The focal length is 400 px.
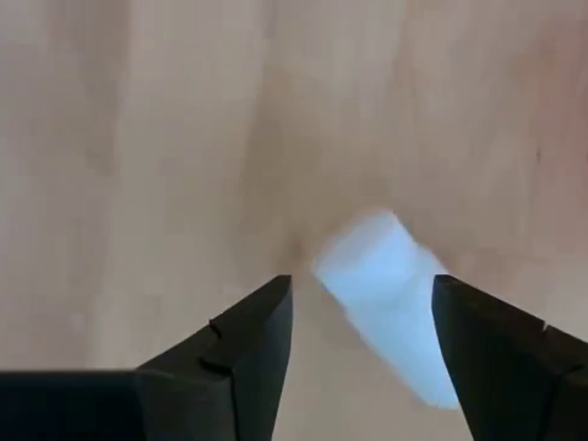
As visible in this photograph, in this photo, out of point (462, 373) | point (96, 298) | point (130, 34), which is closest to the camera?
point (462, 373)

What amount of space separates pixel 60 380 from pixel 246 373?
0.034 metres

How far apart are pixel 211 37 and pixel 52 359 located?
0.473 feet

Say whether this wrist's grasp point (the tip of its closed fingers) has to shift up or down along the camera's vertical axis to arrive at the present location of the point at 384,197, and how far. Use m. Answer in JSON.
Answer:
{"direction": "up", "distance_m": 0.028}

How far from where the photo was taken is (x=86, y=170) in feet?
0.494

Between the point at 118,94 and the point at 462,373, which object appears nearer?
the point at 462,373

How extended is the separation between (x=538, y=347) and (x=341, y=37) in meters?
0.122

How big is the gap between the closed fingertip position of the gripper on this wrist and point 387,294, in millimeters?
53

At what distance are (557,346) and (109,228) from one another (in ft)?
0.490

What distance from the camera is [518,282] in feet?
0.573

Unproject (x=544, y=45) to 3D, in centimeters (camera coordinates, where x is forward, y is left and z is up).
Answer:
(14.8, -9.8, 6.9)

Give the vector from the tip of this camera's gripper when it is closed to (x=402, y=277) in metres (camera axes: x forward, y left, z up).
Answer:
(0.048, -0.025, -0.004)

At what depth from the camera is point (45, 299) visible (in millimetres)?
163

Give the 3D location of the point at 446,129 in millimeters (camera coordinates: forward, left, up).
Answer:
(154, -61, 36)

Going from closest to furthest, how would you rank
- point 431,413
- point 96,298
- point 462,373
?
point 462,373 → point 96,298 → point 431,413

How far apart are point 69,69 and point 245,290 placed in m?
0.103

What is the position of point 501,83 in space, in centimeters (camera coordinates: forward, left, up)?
(15.1, -8.2, 5.4)

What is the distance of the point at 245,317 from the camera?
77mm

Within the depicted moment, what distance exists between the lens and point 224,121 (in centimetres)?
14.9

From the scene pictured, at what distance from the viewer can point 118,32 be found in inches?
5.46

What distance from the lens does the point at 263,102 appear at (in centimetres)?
14.7

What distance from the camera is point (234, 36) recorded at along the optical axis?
141mm

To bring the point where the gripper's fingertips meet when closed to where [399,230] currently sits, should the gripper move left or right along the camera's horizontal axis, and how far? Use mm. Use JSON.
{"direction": "right", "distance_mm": 25}

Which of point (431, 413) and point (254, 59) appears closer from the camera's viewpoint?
point (254, 59)

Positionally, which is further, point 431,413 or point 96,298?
point 431,413

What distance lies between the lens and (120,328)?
0.168m

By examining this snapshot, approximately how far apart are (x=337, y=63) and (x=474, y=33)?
54mm
